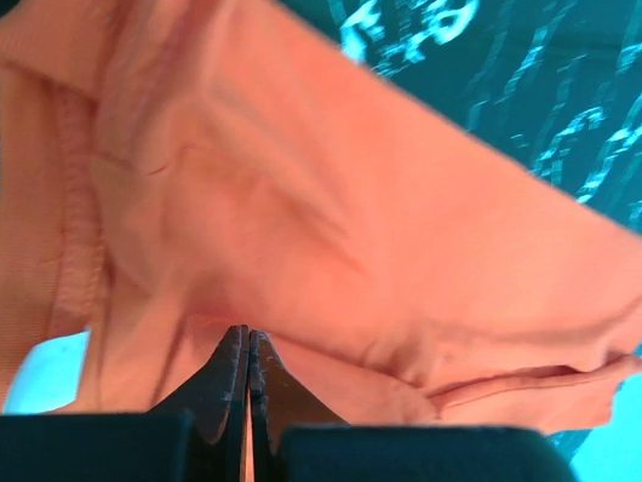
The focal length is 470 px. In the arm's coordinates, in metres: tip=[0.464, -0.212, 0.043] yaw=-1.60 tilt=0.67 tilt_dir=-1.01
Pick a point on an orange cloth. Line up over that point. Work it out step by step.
Orange cloth: at (207, 174)
Going straight down, the gripper lands at: (211, 304)
Gap right in the image ≈ -0.004 m
Gap up in the image ≈ 0.049 m
Image right, in the arm's axes = (cos(yaw), sin(yaw)) = (cos(-1.60), sin(-1.60)) = (-0.029, -1.000)
Image up, in the arm's axes = (-sin(yaw), cos(yaw)) = (1.000, -0.029)
Move = gap right × image right + gap up × image up = -0.004 × (-0.029, -1.000) + 0.049 × (1.000, -0.029) = (0.049, 0.003) m
Target = tip + move = (0.464, -0.212) + (0.049, 0.003) = (0.513, -0.209) m
Distance to move = √(0.049² + 0.003²) = 0.049 m
Lined up to begin with (within 0.02 m)? 0.049 ≥ 0.02, so no
